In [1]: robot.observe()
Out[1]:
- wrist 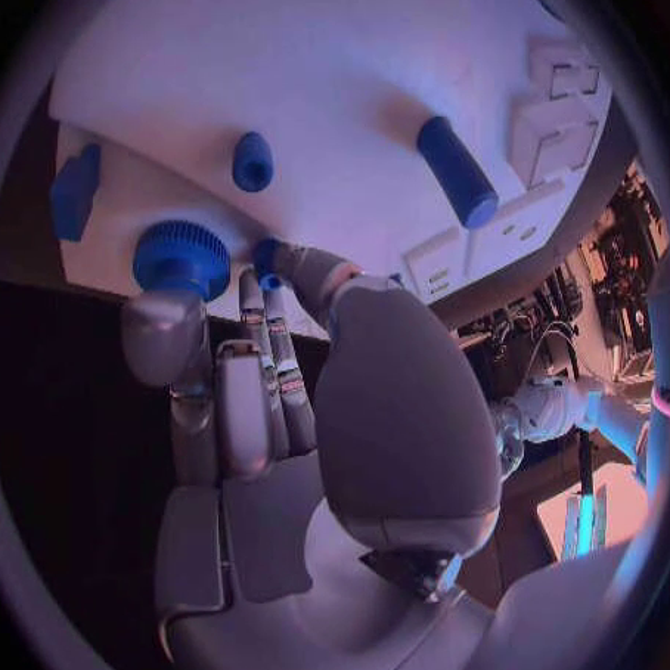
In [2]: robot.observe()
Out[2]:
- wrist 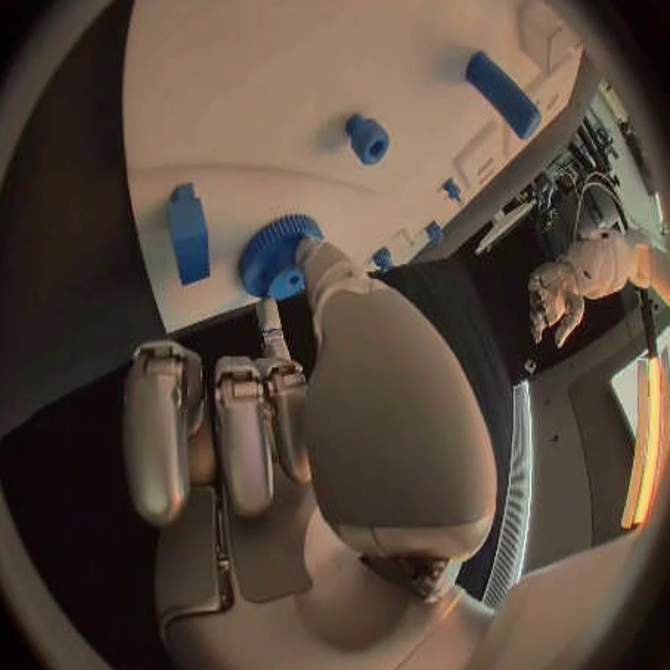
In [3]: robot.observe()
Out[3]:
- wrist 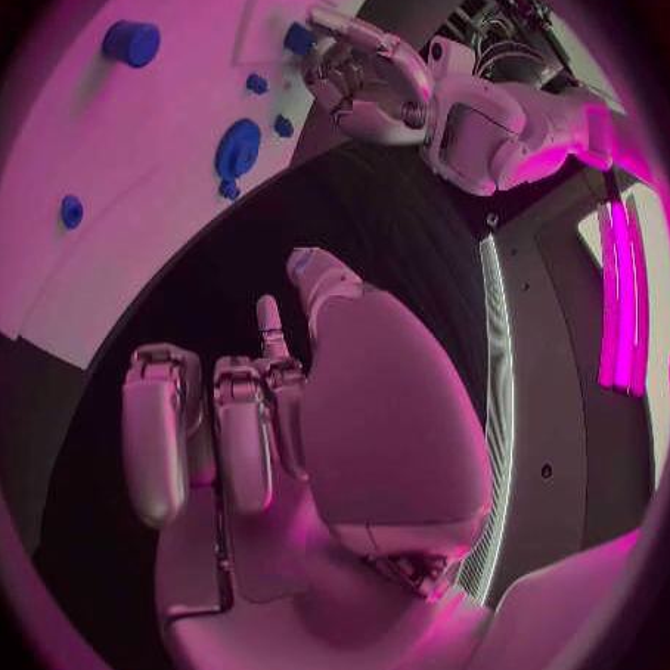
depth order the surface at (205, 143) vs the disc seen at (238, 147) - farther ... disc seen at (238, 147)
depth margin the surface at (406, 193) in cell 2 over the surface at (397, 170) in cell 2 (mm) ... 32
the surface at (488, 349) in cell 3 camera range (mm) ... 1481
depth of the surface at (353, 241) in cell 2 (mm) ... 174
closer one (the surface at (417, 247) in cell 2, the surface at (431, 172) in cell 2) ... surface at (431, 172) in cell 2
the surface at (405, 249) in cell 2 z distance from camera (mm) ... 273
